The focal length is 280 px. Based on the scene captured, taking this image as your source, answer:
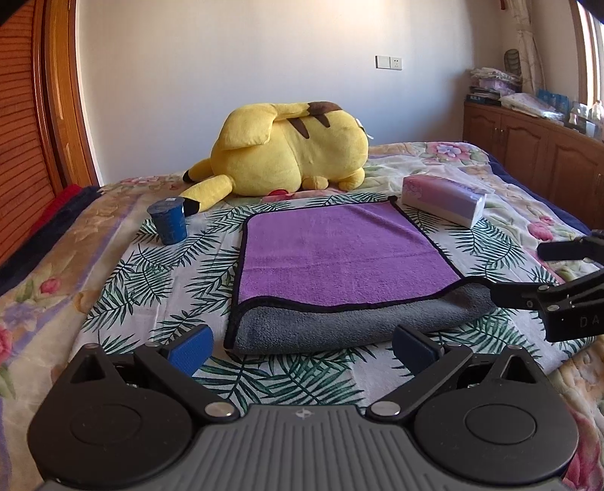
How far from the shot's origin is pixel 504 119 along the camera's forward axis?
3.679 feet

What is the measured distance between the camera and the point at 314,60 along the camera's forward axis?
1.251 m

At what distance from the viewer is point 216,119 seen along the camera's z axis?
53.92 inches

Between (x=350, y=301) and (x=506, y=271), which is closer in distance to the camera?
(x=350, y=301)

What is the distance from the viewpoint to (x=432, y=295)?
284 mm

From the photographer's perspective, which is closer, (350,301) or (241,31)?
(350,301)

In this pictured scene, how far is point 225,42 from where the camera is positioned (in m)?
1.119

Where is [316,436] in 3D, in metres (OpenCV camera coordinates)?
(0.002, 0.037, 0.051)

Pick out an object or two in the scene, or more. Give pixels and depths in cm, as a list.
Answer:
- tissue pack (442, 201): 44.1 cm
- yellow plush toy (290, 151): 58.6 cm
- leaf-print cloth (163, 281): 34.3 cm
- purple towel (339, 252): 37.3 cm
- blue cup (168, 223): 40.3 cm

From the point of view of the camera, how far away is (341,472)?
0.041 metres

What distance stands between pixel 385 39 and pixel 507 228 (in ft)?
4.659

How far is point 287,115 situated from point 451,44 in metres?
1.546

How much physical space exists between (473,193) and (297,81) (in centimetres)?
129.2

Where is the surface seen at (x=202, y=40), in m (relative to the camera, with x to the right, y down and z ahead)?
(-0.551, -1.191, 1.089)

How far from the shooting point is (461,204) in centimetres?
41.5

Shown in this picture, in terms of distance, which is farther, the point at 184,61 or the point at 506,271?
the point at 184,61

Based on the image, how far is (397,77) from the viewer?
1.330 m
